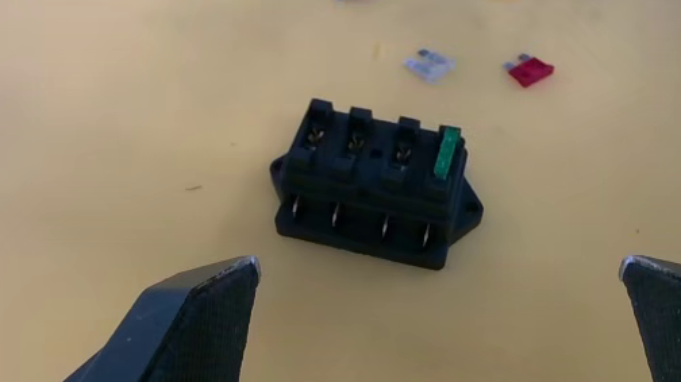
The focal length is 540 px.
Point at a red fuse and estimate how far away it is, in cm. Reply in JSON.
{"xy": [530, 70], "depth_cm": 25.4}
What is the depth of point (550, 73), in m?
0.26
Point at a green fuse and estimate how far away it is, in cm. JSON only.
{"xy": [451, 132], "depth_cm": 17.9}
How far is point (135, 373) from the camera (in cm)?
6.0
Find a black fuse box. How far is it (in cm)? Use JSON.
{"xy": [365, 185], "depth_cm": 17.5}
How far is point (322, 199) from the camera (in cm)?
18.2
